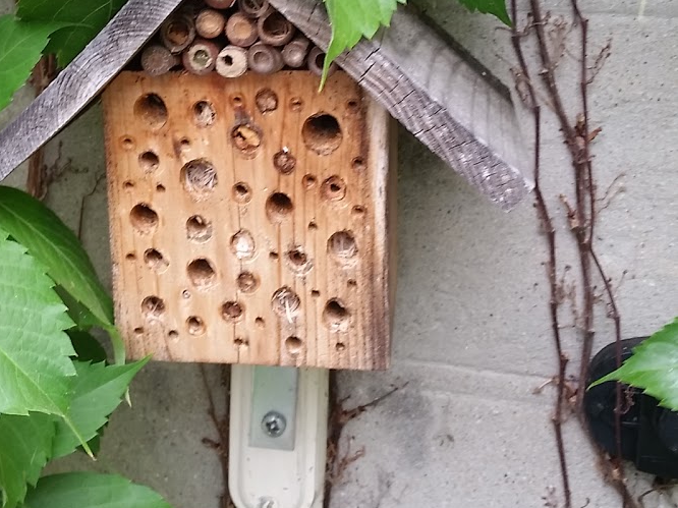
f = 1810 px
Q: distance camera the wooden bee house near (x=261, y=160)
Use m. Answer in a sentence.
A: The wooden bee house near (x=261, y=160) sits 0.570 metres from the camera.
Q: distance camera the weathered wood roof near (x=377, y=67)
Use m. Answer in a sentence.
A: The weathered wood roof near (x=377, y=67) sits 0.538 metres from the camera.
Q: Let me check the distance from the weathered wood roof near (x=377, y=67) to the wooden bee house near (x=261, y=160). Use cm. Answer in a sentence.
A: The wooden bee house near (x=261, y=160) lies at a distance from the weathered wood roof near (x=377, y=67) of about 5.4 centimetres.
